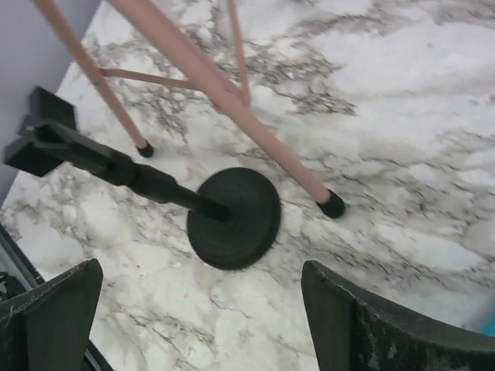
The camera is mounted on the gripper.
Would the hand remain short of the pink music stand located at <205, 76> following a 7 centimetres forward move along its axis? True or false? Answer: true
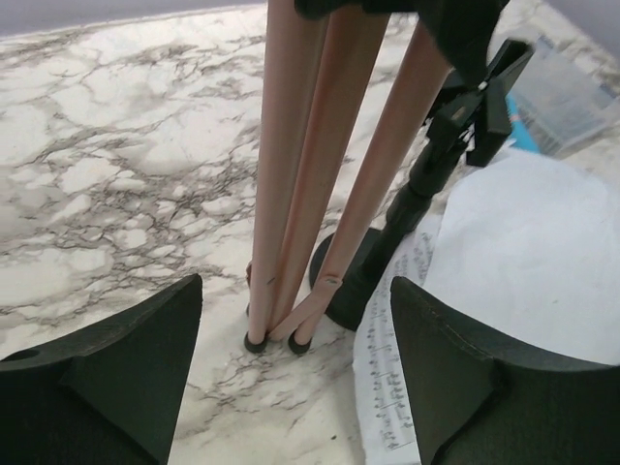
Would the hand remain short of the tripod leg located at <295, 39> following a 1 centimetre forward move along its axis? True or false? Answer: true
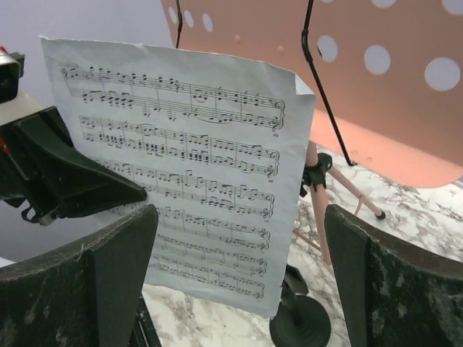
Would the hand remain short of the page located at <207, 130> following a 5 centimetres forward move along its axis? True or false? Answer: true
